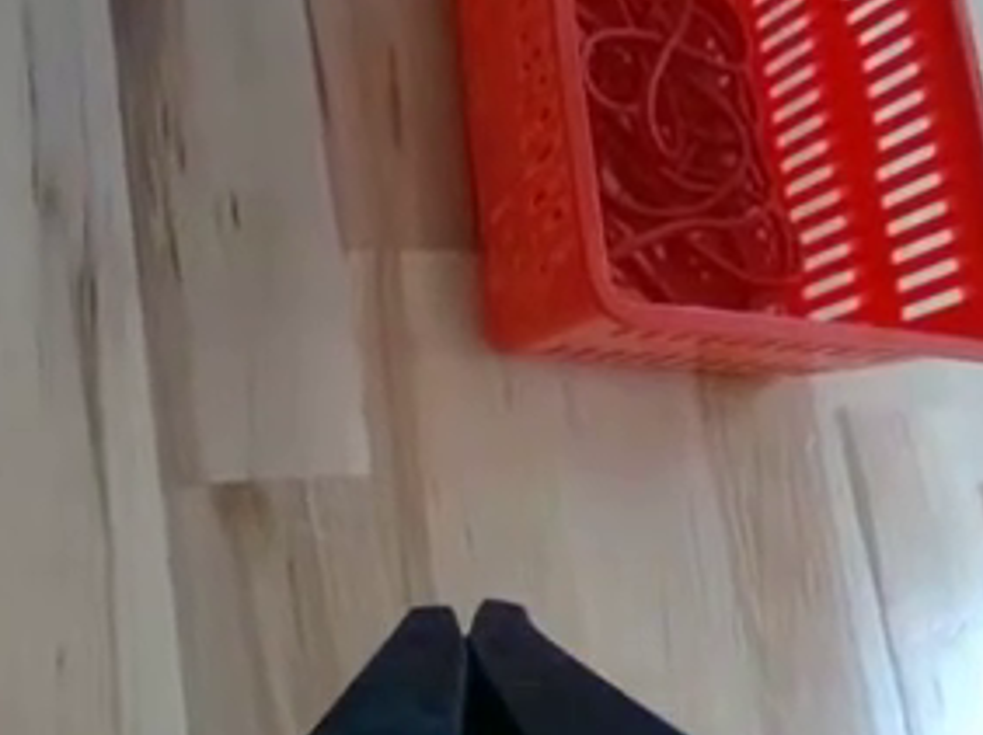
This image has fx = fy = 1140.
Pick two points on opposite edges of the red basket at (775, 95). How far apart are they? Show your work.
True size ≈ 11.5 cm
Opposite edges: (468, 111), (976, 85)
Size in the image = sqrt((976 - 468)^2 + (111 - 85)^2) = 509 px
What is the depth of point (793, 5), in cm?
29.2
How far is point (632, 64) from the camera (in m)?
0.274
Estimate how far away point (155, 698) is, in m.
0.204
